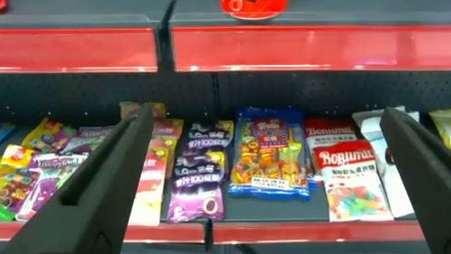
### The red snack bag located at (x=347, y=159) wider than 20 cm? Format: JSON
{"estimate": false}

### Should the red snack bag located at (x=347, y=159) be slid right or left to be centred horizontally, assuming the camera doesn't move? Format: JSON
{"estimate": "left"}

